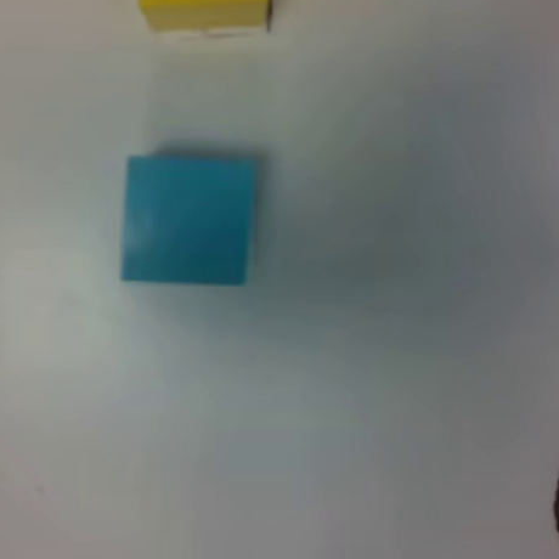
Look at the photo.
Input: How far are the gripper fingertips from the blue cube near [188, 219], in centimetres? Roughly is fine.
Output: The fingertips are 13 centimetres from the blue cube near [188, 219].
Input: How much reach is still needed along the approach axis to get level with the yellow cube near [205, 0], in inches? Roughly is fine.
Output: Approx. 6 inches.
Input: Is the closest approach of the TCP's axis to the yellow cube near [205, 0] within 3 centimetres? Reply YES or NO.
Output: NO
